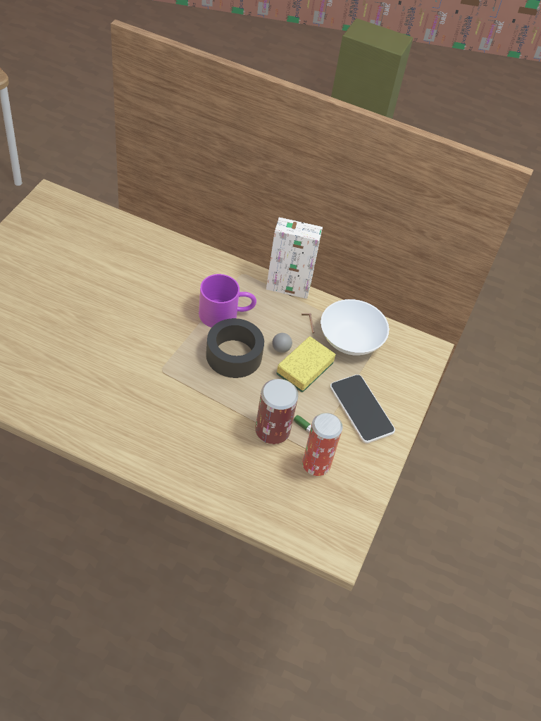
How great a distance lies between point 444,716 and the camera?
227.5cm

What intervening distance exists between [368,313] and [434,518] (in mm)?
1052

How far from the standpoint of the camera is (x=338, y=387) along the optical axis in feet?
5.566

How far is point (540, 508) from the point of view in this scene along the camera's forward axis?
269.0 cm

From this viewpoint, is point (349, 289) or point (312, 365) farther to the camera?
point (349, 289)

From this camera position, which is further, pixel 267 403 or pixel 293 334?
pixel 293 334

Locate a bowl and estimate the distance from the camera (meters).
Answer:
(354, 327), 1.801 meters

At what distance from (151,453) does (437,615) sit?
1.230 metres

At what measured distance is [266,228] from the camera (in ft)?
7.460

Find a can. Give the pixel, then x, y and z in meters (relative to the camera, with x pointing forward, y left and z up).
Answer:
(322,443), at (1.493, -0.088, -0.143)

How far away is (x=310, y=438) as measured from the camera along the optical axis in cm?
151.2

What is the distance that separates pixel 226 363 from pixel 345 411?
0.244 metres

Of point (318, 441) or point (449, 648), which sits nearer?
point (318, 441)

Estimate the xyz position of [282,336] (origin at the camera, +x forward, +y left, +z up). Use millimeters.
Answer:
(1719, -24, 48)

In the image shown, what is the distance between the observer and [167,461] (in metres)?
1.569

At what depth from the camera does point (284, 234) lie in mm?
1712

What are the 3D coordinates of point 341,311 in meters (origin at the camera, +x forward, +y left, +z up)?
(1.797, -0.145, 0.101)

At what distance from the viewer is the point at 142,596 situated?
2387 millimetres

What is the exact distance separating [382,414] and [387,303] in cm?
67.0
